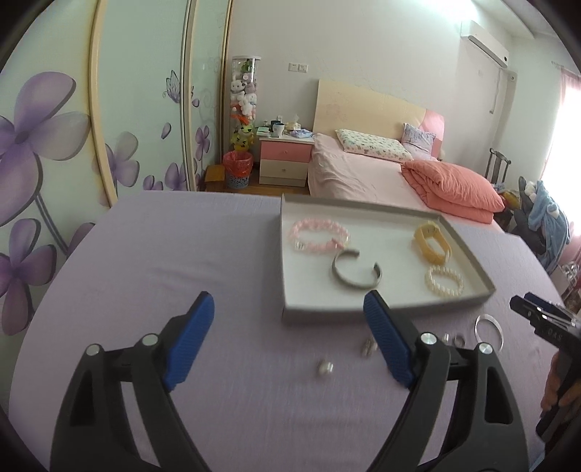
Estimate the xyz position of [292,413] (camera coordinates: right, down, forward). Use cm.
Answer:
(0.3, 14.7, 14.4)

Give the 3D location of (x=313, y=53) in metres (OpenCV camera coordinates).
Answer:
(0.220, -1.687, 1.527)

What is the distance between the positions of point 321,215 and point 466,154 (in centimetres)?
298.7

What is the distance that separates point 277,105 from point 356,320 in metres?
2.124

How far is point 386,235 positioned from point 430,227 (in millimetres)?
85

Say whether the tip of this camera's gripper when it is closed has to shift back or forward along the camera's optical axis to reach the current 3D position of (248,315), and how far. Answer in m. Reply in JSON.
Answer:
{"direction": "forward", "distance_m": 0.087}

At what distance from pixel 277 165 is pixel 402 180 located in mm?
1054

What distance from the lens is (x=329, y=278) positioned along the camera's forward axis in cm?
26.7

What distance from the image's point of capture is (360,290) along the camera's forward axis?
0.838 feet

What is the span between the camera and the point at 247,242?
303 millimetres

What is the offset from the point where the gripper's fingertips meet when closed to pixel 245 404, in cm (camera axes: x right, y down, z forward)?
(-3.7, 10.6, 1.5)

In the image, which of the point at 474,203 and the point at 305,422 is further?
the point at 474,203

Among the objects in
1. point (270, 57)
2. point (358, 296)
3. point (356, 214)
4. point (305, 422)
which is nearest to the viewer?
point (305, 422)

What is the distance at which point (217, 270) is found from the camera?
25.9cm

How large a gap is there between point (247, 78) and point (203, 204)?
1.729 meters

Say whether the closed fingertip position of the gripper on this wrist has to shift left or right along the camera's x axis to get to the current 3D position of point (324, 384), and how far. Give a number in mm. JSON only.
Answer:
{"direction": "right", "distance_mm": 32}

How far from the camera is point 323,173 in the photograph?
4.712 ft

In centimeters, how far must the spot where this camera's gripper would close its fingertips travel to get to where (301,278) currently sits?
13.3

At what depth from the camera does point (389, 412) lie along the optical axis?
5.60 inches

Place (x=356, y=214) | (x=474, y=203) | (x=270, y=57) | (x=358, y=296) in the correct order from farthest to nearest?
(x=270, y=57) > (x=474, y=203) > (x=356, y=214) > (x=358, y=296)

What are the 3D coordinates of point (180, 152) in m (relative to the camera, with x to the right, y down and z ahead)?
(-0.677, -0.525, 1.193)

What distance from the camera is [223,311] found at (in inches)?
8.52

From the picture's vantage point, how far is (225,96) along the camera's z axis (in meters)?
1.747

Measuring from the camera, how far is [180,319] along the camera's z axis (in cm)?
8.2

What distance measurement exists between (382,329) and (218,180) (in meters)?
1.655

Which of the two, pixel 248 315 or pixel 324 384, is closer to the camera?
pixel 324 384

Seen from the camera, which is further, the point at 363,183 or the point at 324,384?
the point at 363,183
